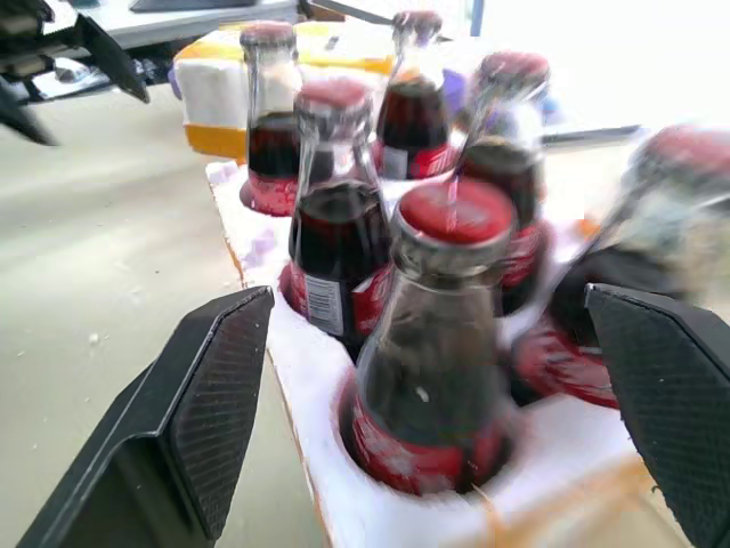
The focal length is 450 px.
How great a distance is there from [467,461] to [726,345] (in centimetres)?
8.9

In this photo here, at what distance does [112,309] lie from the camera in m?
0.344

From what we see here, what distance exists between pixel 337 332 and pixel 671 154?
0.136 metres

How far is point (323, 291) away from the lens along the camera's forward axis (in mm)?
188

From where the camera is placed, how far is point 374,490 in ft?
0.468

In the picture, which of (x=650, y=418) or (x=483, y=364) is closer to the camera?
(x=650, y=418)

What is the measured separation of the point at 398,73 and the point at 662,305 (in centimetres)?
22.8

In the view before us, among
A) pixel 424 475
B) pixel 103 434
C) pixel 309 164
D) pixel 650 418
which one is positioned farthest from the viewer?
pixel 309 164

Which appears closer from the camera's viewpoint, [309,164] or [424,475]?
[424,475]

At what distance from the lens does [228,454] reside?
0.236 feet

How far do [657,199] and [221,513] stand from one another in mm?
133

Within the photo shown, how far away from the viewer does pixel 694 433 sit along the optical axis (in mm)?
66

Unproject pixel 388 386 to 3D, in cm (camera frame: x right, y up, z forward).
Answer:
(0.9, -3.2, 12.9)

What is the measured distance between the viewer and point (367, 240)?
18.1 cm

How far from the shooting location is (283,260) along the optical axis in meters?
0.226

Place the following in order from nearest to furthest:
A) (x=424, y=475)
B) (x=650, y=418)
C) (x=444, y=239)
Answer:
(x=650, y=418)
(x=444, y=239)
(x=424, y=475)

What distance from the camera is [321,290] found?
0.187 meters

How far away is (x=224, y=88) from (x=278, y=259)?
0.303 m

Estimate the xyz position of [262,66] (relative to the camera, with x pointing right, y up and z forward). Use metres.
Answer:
(-0.049, 0.107, 0.229)

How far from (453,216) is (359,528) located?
0.313 feet

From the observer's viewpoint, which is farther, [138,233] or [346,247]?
[138,233]

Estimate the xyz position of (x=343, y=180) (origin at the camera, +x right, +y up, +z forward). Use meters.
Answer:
(-0.006, 0.036, 0.172)

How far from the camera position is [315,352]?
0.187 metres
